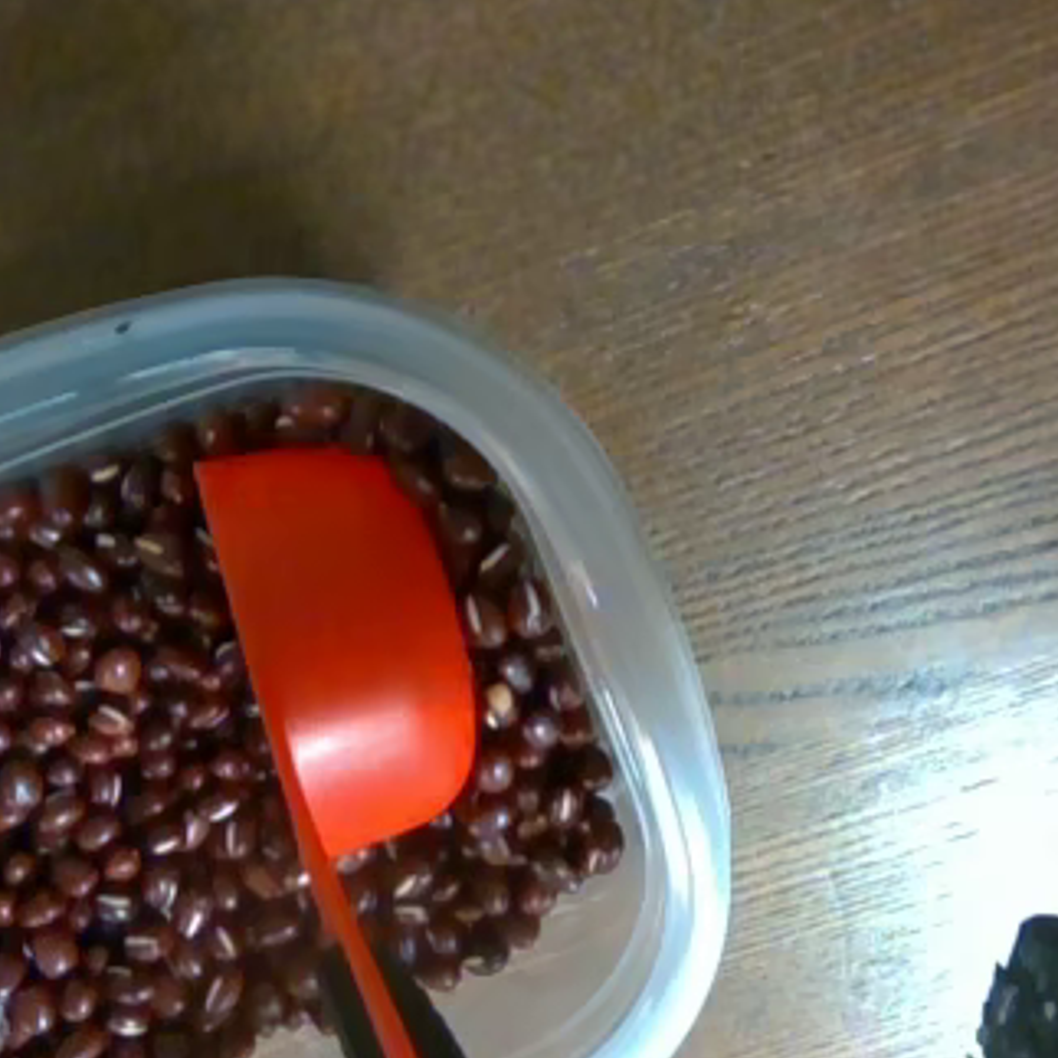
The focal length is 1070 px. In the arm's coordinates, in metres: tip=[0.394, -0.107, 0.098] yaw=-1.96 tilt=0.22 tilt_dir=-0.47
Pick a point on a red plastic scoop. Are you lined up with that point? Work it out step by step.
Red plastic scoop: pixel (335, 584)
Going straight down, the gripper lands at: (493, 736)
Error right in the picture: about -0.020 m
Error up in the picture: about 0.023 m
Picture right, in the arm's axes = (cos(yaw), sin(yaw)) = (cos(-1.96), sin(-1.96)) = (-0.379, -0.925)
Picture up, in the arm's axes = (-sin(yaw), cos(yaw)) = (0.925, -0.379)
Move = error right * picture right + error up * picture up = -0.020 * (-0.379, -0.925) + 0.023 * (0.925, -0.379) = (0.029, 0.010) m
Goal = tip + move = (0.394, -0.107) + (0.029, 0.010) = (0.423, -0.097) m
Distance to move = sqrt(0.029^2 + 0.010^2) = 0.031 m
Lined up (within 0.02 m)? 0.031 >= 0.02, so no
